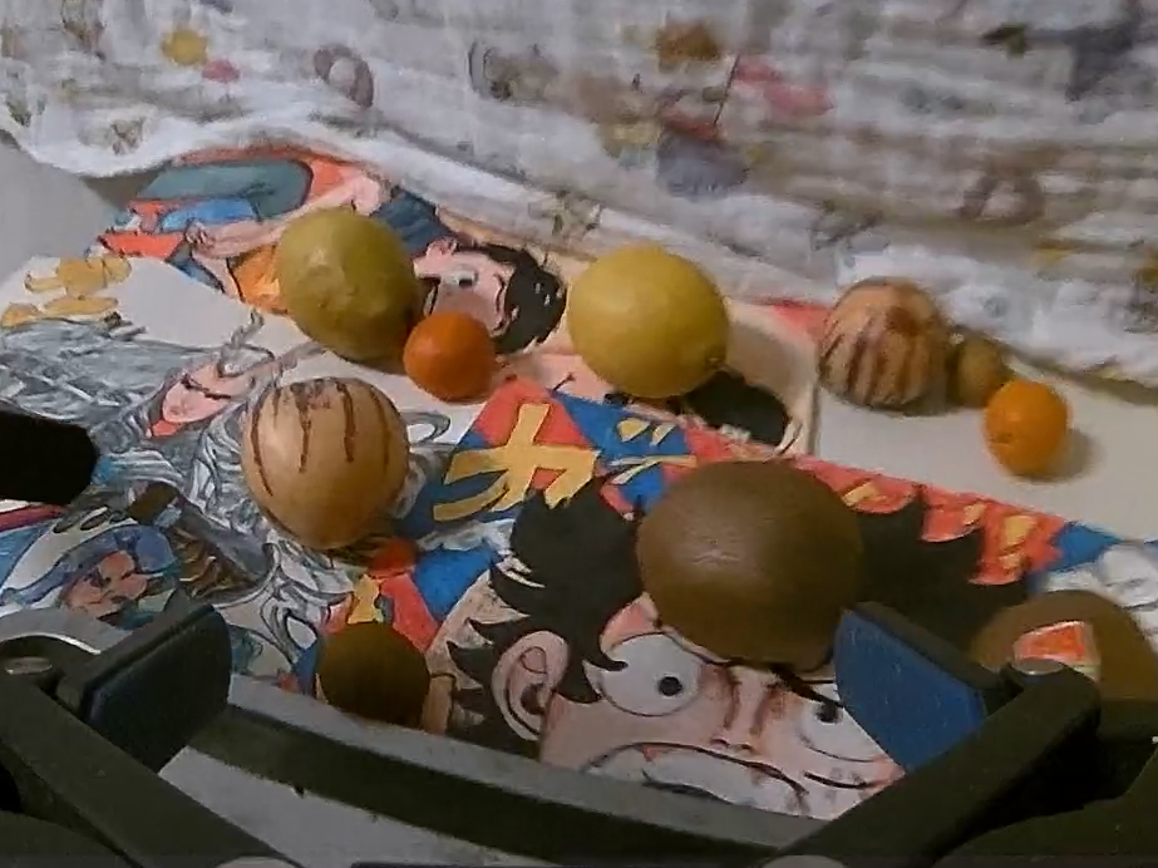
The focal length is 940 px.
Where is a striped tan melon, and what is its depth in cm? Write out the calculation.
Position in the image: (325, 459)
Edge pixels: (303, 381), (354, 546)
Apparent size = sqrt((354 - 303)**2 + (546 - 381)**2) = 173 px
Physical size ~ 5.2 cm
Distance = focal length * physical size / apparent size = 940 * 5.2 / 173 = 28.3 cm
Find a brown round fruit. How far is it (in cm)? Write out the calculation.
Position in the image: (749, 560)
Edge pixels: (704, 647), (797, 468)
Apparent size = sqrt((797 - 704)**2 + (647 - 468)**2) = 202 px
Physical size ~ 5.5 cm
Distance = focal length * physical size / apparent size = 940 * 5.5 / 202 = 25.6 cm
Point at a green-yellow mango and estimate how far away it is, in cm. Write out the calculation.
Position in the image: (348, 284)
Edge pixels: (320, 345), (375, 220)
Apparent size = sqrt((375 - 320)**2 + (345 - 220)**2) = 137 px
Physical size ~ 5.4 cm
Distance = focal length * physical size / apparent size = 940 * 5.4 / 137 = 37.1 cm
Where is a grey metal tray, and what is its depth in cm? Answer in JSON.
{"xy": [398, 745], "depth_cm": 22.3}
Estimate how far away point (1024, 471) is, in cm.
30.9
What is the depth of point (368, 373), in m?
0.37
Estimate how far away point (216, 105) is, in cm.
49.9
